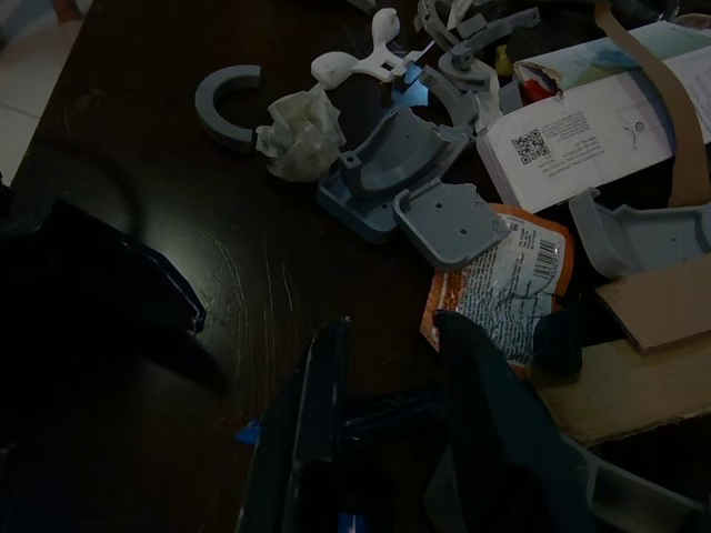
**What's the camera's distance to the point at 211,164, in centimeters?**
24.1 cm

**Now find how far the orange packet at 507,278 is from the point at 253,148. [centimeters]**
15.0 cm

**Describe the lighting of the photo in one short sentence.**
The photo is dimly lit, with deep shadows on the left and along the bottom.

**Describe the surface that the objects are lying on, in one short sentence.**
The objects are lying on a dark, scratched, slightly shiny tabletop.

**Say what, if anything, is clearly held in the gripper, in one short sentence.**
Nothing is clearly held in the gripper.

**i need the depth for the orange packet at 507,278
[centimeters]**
20.9 cm

